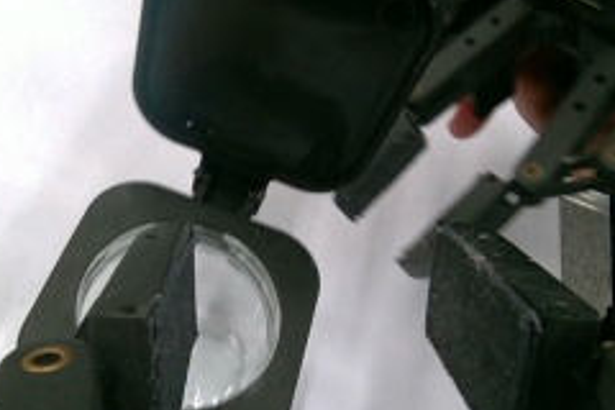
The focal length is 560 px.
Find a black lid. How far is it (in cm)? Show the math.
Position in the image: (283, 55)
Edge pixels: (137, 69), (421, 69)
Span in pixels = 421 - 137 = 284 px
Physical span ~ 7.7 cm
Depth = focal length * physical span / span in pixels = 560 * 7.7 / 284 = 15.2 cm
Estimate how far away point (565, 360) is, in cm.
7.3
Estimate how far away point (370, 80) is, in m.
0.143
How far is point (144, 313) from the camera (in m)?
0.075
